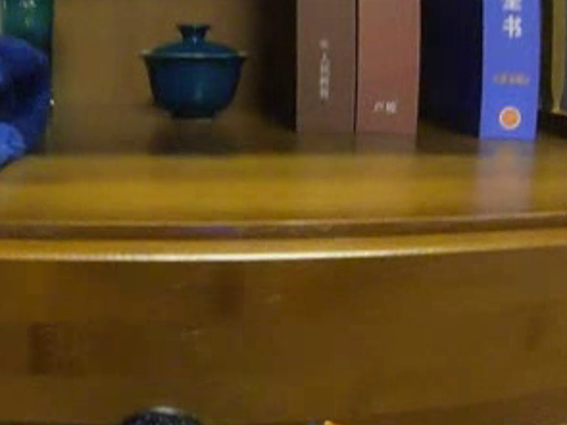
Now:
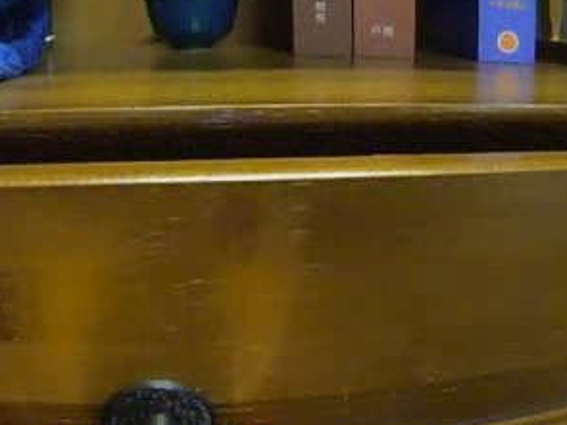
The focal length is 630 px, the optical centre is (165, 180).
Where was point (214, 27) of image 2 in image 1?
[216, 98]
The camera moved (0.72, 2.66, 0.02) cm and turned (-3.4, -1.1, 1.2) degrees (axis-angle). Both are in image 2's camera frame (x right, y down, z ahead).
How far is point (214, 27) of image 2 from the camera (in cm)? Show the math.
In image 1: (216, 98)
Lens distortion: too large to triangulate
Depth ≈ 40.4 cm
